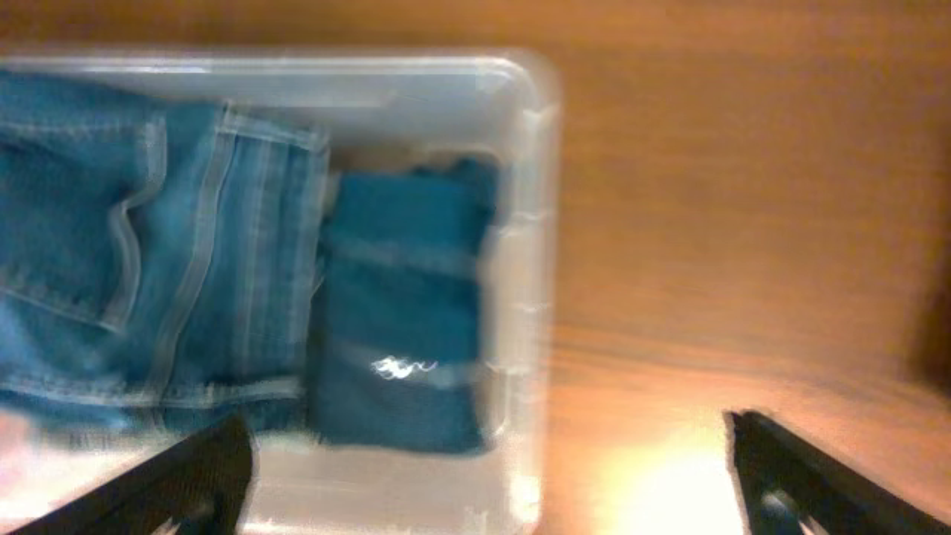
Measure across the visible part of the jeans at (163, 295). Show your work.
Physical size ≈ 21.0 cm
Endpoints: (163, 101), (163, 428)
Size in the image = 428 − 101 = 327 px
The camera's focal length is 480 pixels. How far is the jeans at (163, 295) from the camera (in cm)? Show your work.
Depth = focal length × physical size ÷ size in the image = 480 × 21.0 ÷ 327 = 30.8 cm
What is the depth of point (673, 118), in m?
0.398
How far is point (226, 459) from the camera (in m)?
0.083
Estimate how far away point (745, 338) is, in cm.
39.1
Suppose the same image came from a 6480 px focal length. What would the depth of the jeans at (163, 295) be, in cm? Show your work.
Depth = focal length × physical size ÷ size in the image = 6480 × 21.0 ÷ 327 = 416.1 cm
